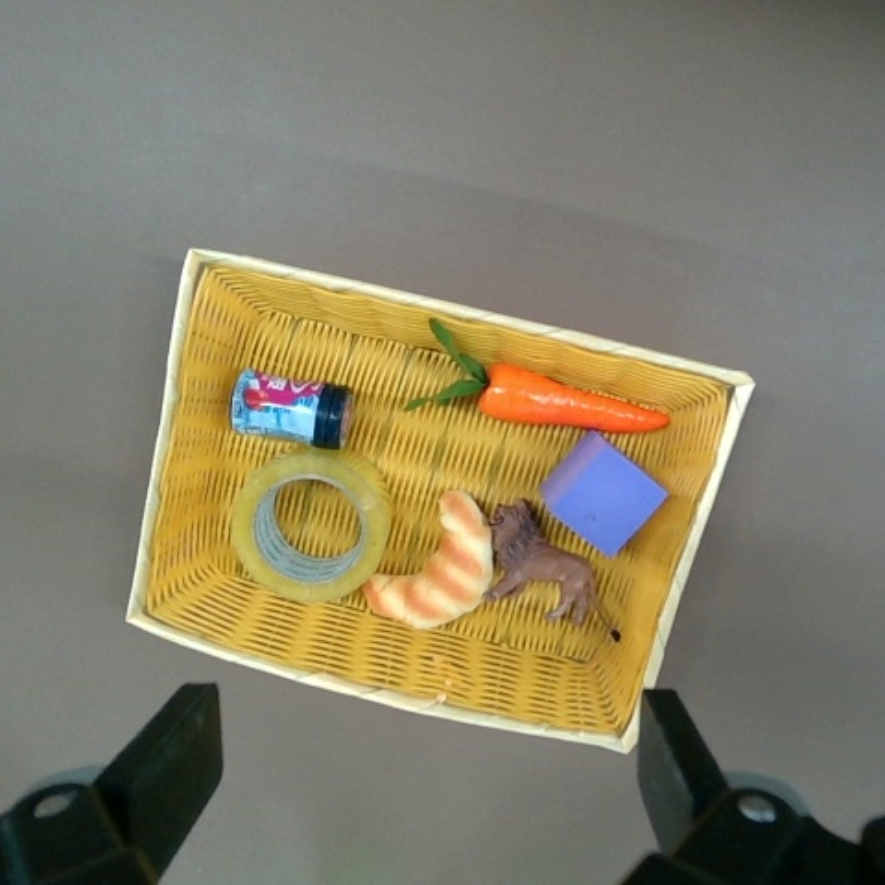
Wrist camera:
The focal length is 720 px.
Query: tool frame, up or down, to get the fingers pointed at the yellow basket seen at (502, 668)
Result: Down.
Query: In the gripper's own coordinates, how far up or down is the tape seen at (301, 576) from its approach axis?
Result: 3.1 inches down.
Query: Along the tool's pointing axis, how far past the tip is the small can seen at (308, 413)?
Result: 13.6 inches.
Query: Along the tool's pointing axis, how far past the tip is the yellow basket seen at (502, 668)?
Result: 14.8 inches.
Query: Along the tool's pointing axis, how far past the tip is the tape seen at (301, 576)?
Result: 14.0 inches.
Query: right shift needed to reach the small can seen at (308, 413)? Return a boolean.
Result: False
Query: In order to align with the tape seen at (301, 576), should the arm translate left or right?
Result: Left.
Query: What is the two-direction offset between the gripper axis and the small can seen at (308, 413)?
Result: 4.3 inches left, then 1.7 inches up.
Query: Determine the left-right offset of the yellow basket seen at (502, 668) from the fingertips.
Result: 1.1 inches right.
